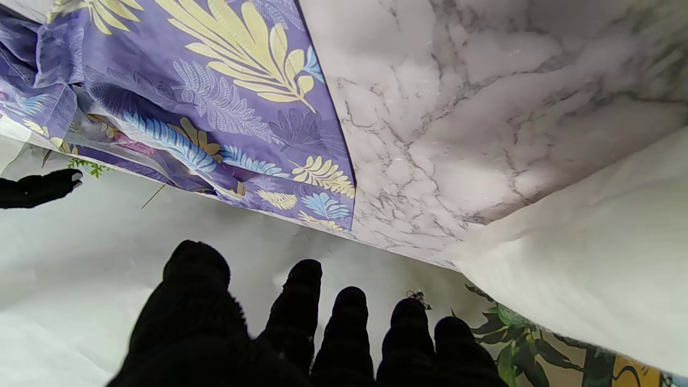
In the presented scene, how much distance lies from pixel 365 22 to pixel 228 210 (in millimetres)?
713

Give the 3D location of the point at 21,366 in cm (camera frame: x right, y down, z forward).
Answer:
(-70.4, 36.0, 63.6)

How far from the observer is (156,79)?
231 mm

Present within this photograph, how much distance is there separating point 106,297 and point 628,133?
2.951ft

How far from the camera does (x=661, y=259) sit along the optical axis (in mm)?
100

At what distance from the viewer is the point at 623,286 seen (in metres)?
0.116

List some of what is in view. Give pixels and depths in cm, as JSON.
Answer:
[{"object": "pillowcase", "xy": [216, 108], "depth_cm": 24.4}, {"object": "pillow", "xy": [592, 258], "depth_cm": 12.7}]

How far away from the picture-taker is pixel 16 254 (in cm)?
70.1

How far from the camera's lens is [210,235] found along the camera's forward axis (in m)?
0.745

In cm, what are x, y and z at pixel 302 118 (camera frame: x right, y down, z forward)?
(-2.7, -6.6, 22.5)

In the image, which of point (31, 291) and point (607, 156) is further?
point (31, 291)

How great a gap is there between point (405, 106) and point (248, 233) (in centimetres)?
66.2

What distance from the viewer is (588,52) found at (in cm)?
11.4

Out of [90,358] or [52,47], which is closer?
[52,47]

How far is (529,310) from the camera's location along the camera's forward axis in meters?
0.189

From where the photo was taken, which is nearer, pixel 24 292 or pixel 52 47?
pixel 52 47

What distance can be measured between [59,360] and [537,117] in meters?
0.965

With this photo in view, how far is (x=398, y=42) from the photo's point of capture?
138 mm
